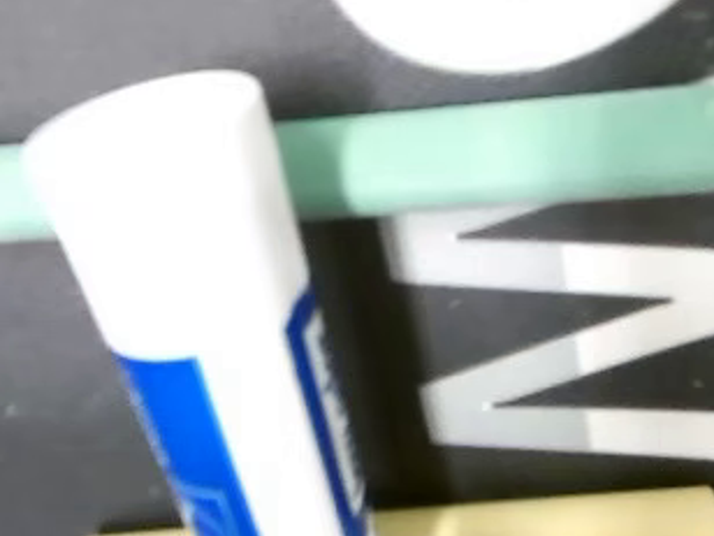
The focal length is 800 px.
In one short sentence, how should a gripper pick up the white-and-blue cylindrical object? Grasp it gently across its sides, around the middle of the body.
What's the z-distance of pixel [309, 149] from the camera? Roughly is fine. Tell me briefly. Maybe 3 inches.
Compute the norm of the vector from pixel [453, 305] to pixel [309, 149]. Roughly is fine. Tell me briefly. Estimated: 1 inch.
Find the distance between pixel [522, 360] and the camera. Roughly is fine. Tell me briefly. Looks like 4 inches.
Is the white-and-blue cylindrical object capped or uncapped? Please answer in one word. Capped
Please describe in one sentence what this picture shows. A blurry close-up shows a white cylindrical object with a blue label near a pale green bar, on a dark surface with white shapes and a pale yellow object at the bottom edge.
